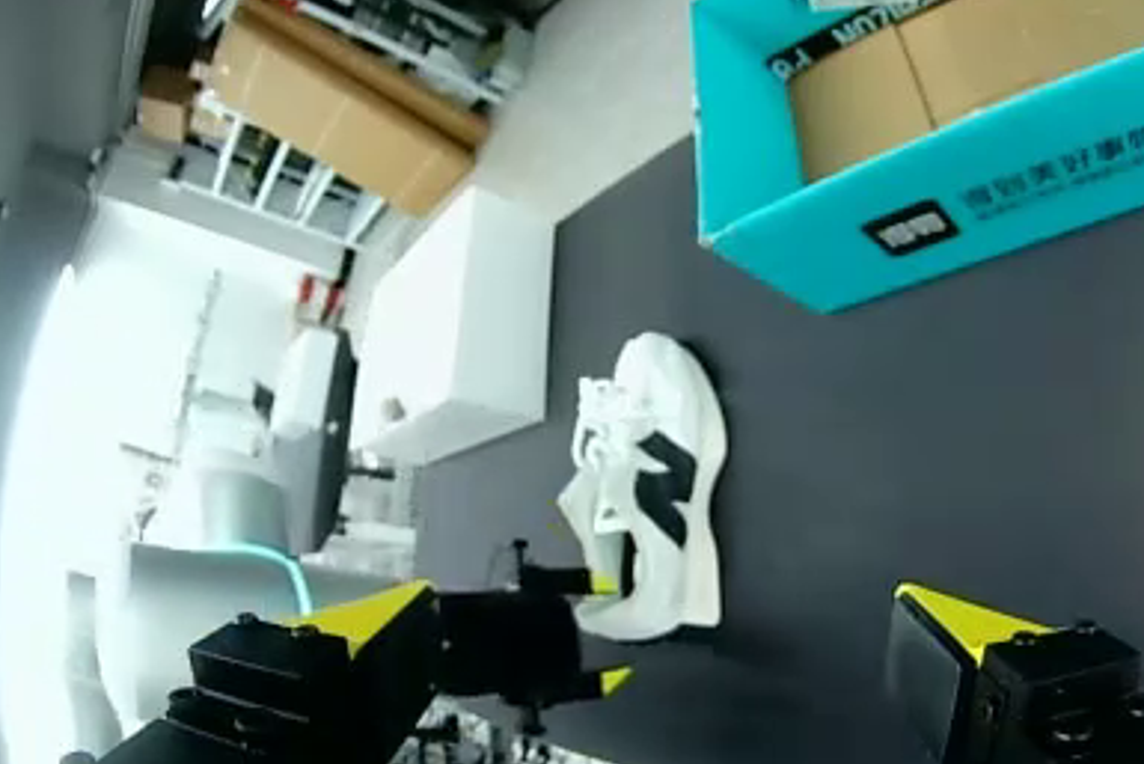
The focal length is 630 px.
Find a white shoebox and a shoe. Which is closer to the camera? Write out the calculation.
White shoebox: at (450, 379), depth ~ 70.3 cm
Shoe: at (649, 432), depth ~ 54.5 cm
Compare the depths: 54.5 < 70.3
Answer: shoe
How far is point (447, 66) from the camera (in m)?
3.145
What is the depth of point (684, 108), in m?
2.064
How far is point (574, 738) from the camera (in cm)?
61.2
